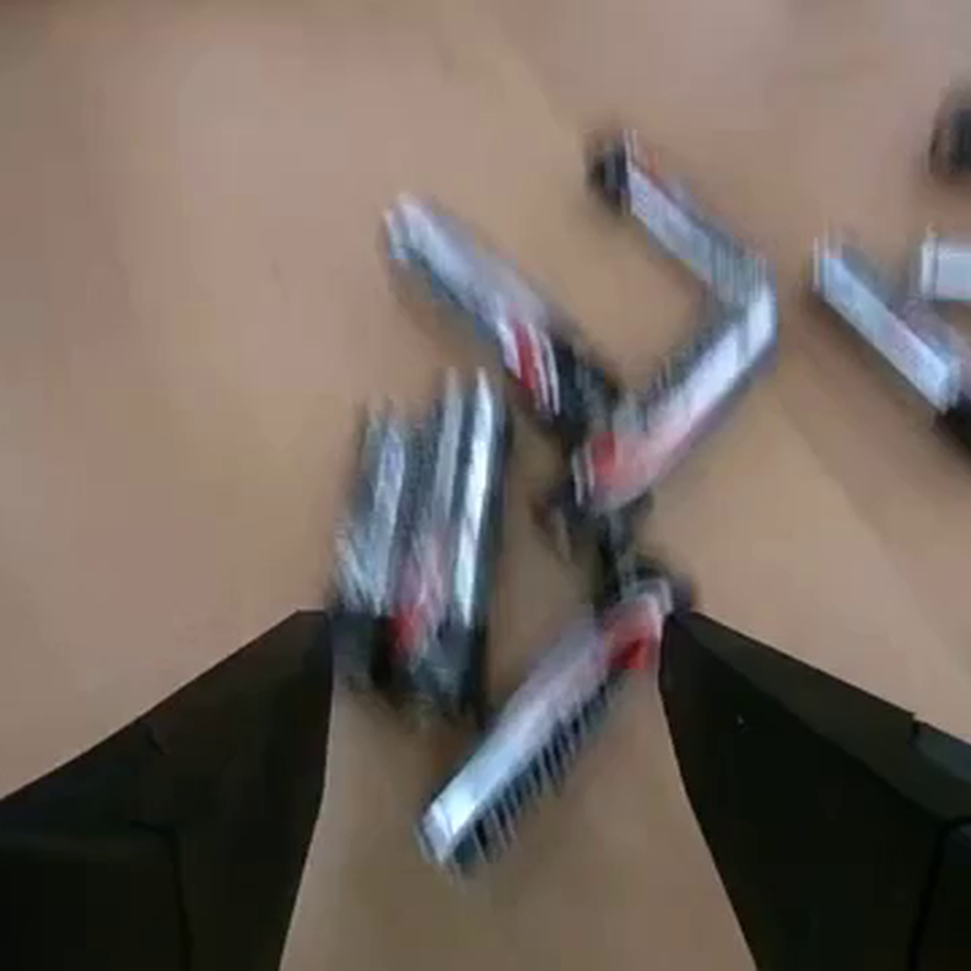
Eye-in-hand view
Operator: Should the jaws be shifted right to match up with the stray battery at pixel (913, 338)? True or false?
Robot: True.
Operator: Side of the silvery battery at pixel (608, 645) with respect to the end effector: left or right? Tell me briefly.
Robot: Right, that's it.
Operator: How far in the gripper's pointing direction does the stray battery at pixel (913, 338) lie beyond the fingertips, in centimeters? Round it. Tell me briefly.
Robot: That'd be 4 cm.
Operator: if the hand moves 2.2 cm straight ahead, does it still fall short of the silvery battery at pixel (608, 645)
True or false?
Robot: False.
